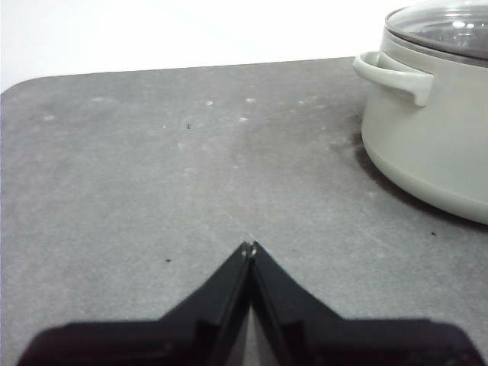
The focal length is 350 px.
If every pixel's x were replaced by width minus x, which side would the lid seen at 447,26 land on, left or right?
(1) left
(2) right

1

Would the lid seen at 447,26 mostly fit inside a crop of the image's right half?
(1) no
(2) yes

2

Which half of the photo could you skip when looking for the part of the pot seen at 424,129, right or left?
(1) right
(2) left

2

